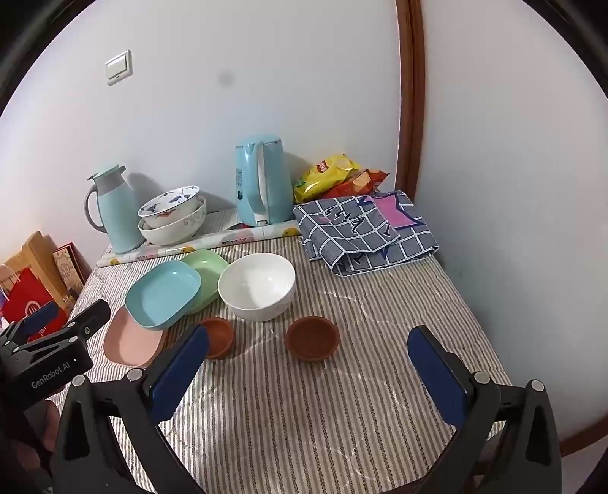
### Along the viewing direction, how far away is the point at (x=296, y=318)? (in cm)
~36.5 centimetres

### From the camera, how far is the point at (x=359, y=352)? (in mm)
~314 millimetres

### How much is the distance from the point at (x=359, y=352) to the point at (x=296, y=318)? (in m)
~0.113 metres

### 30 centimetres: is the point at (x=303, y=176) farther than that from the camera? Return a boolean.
true

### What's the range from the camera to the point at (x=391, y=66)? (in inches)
~18.4 inches

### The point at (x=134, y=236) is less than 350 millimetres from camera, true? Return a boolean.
false

